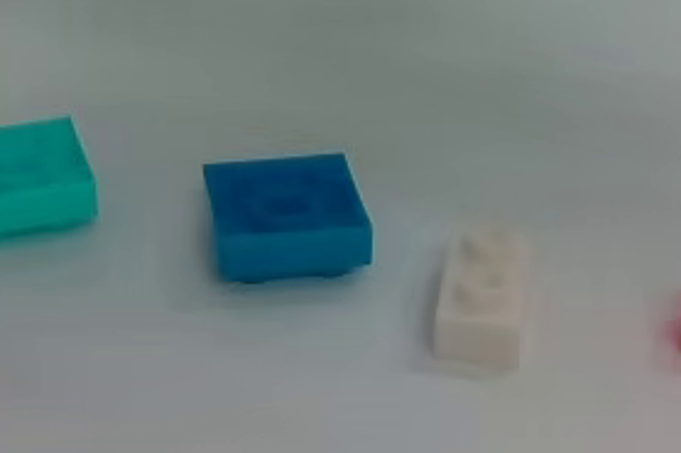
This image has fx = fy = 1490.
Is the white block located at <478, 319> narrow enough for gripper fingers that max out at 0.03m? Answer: Yes.
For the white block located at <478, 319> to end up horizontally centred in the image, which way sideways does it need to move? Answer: Left.
